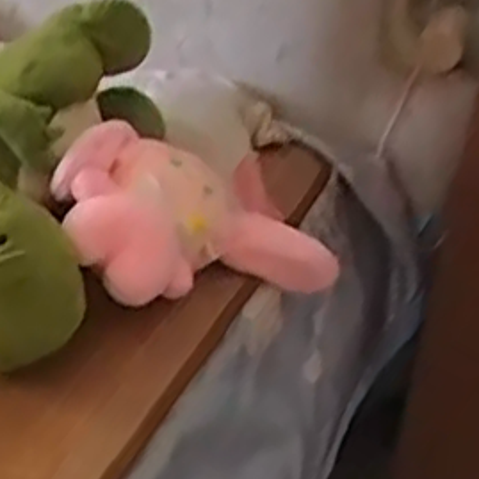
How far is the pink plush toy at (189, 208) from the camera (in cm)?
102.9
